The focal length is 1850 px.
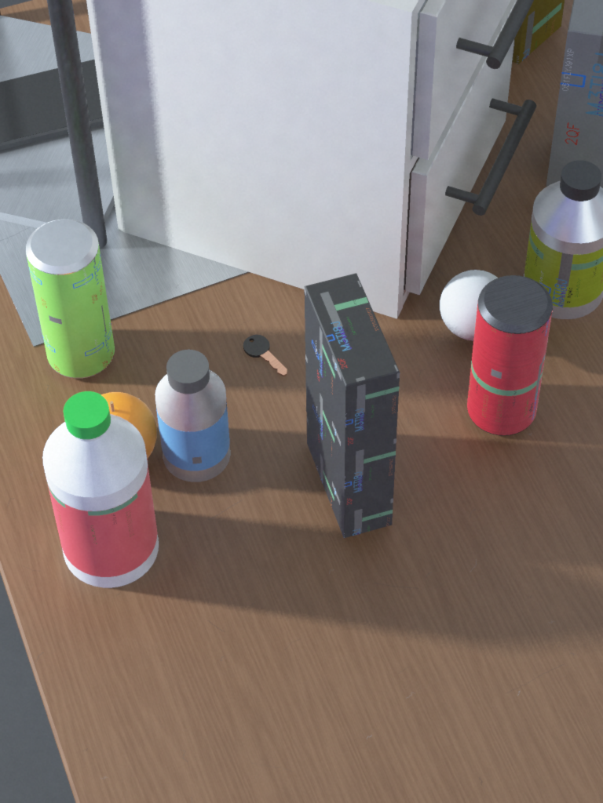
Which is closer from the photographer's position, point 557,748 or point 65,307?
point 557,748

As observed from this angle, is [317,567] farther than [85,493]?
Yes

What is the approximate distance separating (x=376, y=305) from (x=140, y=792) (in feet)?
1.452

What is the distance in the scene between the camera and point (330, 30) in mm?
1253

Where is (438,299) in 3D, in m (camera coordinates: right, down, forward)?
(0.110, -0.082, 1.485)

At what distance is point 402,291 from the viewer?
1.458 m

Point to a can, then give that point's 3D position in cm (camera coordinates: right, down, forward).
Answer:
[509, 354], at (14.8, -3.4, 131.9)

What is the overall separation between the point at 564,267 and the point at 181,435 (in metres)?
0.327

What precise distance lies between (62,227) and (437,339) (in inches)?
12.29

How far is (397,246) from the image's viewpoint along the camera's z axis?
1.402 meters

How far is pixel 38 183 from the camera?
154.9 cm

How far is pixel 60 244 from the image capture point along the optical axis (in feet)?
4.414

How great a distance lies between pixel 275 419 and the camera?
1.418 meters

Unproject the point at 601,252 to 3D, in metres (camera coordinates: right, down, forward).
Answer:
(0.229, -0.114, 1.415)

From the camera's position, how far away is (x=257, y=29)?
1281mm

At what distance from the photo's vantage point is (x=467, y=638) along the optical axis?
1.304 meters

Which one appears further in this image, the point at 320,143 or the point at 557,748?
the point at 320,143

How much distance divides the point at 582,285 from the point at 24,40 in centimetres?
56.2
